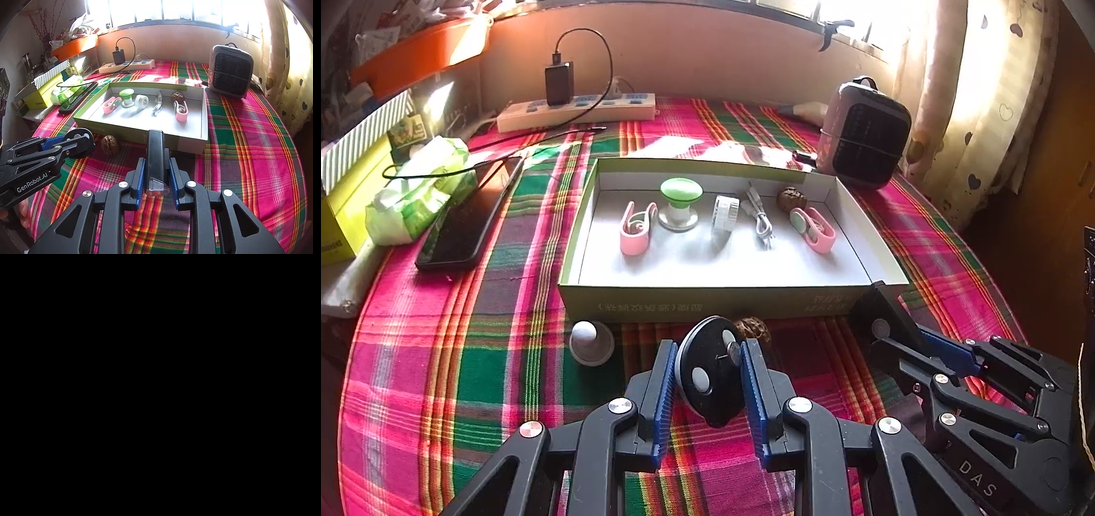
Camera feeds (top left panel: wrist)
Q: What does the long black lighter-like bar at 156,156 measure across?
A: about 2.0 centimetres
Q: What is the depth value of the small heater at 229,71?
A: about 22.1 centimetres
